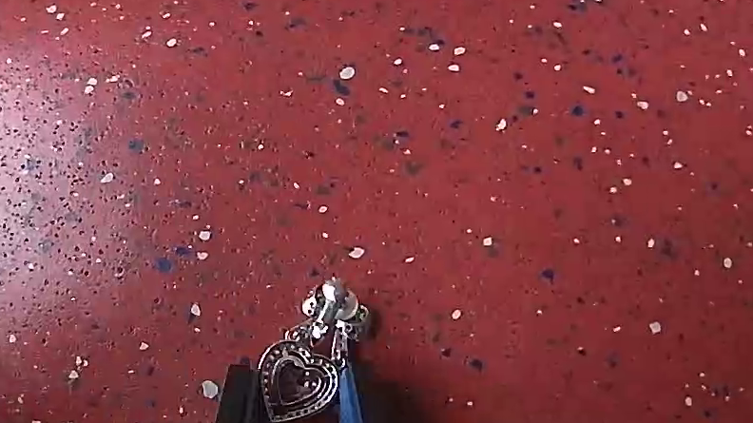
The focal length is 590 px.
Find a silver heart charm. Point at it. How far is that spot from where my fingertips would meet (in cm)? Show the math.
Where the fingertips would meet: at (301, 398), depth ≈ 12.9 cm
Silver heart charm: at (301, 379), depth ≈ 12.8 cm
Forward = object depth - fingertip depth = 12.8 - 12.9 = -0.1 cm
Right of the fingertips ≈ 0.0 cm
Down from the fingertips ≈ -0.5 cm
Total distance = √(forward² + right² + down²) = √((-0.1)² + 0.0² + (-0.5)²) = 0.5 cm
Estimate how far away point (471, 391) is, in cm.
12.6
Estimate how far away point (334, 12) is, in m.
0.151
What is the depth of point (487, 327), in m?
0.129
